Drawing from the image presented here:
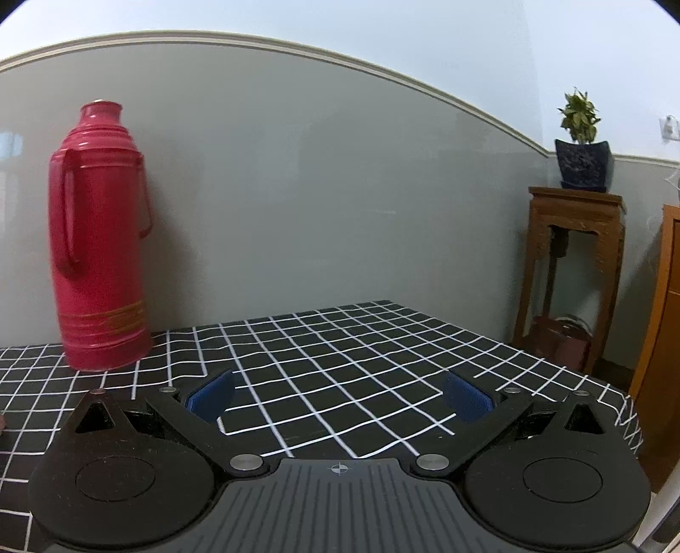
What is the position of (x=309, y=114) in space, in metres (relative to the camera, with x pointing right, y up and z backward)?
(-0.058, 0.353, -0.551)

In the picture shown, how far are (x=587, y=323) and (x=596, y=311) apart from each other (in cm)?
6.3

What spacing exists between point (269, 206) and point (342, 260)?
18.9cm

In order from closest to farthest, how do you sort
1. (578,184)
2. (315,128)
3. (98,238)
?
(98,238) < (315,128) < (578,184)

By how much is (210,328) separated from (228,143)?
0.322m

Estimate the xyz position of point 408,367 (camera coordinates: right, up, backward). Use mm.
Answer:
(90, -95, -400)

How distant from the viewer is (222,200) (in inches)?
20.00

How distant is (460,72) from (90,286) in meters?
1.049

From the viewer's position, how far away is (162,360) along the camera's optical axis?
0.377 m

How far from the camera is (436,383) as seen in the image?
355 millimetres

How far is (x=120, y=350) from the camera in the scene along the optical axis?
1.121 feet

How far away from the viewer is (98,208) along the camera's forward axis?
291 mm

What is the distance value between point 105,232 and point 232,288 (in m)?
0.265

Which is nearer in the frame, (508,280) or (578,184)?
(578,184)

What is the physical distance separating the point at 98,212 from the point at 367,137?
54.1 centimetres

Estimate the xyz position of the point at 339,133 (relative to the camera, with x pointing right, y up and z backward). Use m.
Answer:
(0.002, 0.329, -0.592)

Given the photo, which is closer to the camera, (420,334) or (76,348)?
(76,348)

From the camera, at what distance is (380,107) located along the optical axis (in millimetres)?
625

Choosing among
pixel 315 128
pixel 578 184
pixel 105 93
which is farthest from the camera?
pixel 578 184

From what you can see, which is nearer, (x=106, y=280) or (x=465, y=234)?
(x=106, y=280)

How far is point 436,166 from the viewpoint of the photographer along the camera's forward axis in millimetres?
740

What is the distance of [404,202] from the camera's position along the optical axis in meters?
0.707

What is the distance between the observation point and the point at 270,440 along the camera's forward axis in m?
0.254
